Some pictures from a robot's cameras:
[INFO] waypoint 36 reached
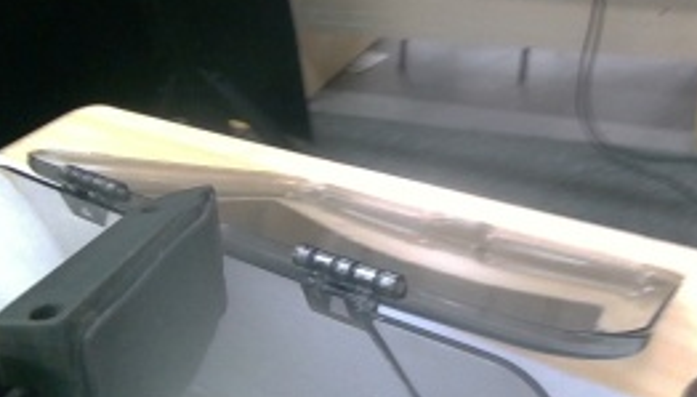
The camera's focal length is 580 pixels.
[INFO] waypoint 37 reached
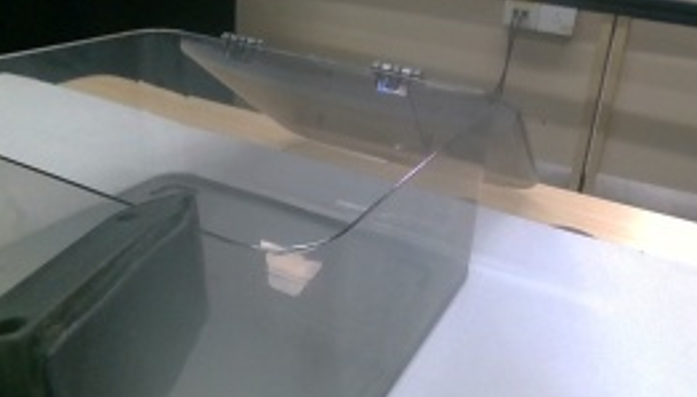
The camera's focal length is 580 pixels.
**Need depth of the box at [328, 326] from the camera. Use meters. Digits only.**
0.18

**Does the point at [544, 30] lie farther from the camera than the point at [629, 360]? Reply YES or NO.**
YES.

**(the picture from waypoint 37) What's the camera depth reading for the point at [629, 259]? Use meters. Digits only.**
0.32

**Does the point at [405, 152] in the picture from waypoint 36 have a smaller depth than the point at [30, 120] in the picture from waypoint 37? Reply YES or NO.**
NO.

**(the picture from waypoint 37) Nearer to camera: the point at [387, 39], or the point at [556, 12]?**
point at [556, 12]

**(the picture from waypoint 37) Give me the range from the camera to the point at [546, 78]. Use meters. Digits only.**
1.38

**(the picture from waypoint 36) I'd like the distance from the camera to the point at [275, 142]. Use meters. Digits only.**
1.48

